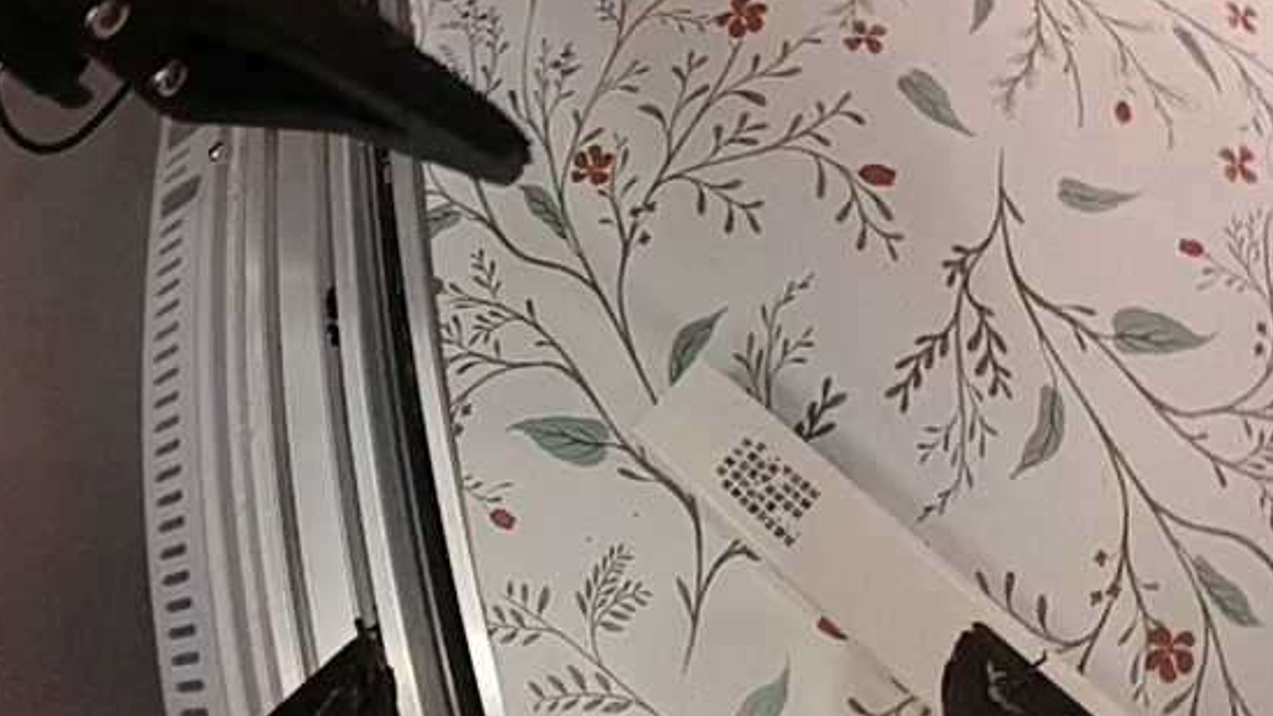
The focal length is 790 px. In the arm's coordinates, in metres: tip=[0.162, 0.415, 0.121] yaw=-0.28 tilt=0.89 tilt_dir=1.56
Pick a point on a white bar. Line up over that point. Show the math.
White bar: at (835, 552)
Where the gripper would land: (806, 624)
Offset right in the image ≈ 0.012 m
Offset up in the image ≈ 0.018 m
Image right, in the arm's axes = (cos(yaw), sin(yaw)) = (cos(-0.28), sin(-0.28)) = (0.961, -0.276)
Image up, in the arm's axes = (-sin(yaw), cos(yaw)) = (0.276, 0.961)
Move = offset right × image right + offset up × image up = 0.012 × (0.961, -0.276) + 0.018 × (0.276, 0.961) = (0.017, 0.014) m
Target = tip + move = (0.162, 0.415) + (0.017, 0.014) = (0.179, 0.429) m
Distance to move = √(0.017² + 0.014²) = 0.022 m
Lined up before moving (within 0.02 m)? 0.022 ≥ 0.02, so no
